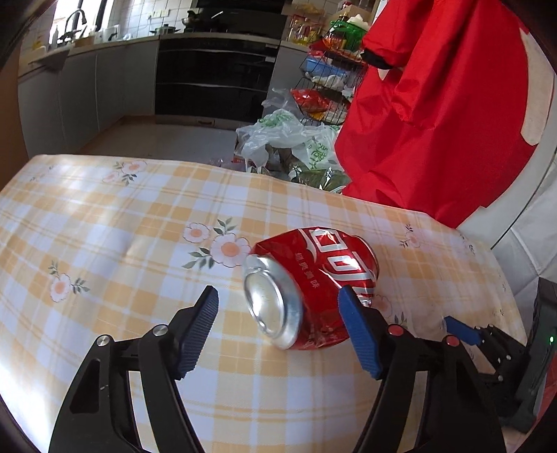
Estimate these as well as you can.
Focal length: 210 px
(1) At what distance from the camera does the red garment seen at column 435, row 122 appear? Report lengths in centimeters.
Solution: I'd say 19.9 centimeters.
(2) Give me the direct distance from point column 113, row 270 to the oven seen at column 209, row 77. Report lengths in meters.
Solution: Close to 1.627 meters.
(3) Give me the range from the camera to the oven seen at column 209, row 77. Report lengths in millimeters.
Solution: Maybe 1220 millimeters.
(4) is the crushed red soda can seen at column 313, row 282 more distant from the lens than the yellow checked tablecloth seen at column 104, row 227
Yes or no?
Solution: No.
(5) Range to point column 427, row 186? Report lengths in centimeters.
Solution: Looks like 28.7 centimeters.
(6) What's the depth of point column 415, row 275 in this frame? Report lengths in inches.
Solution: Looks like 9.0 inches.
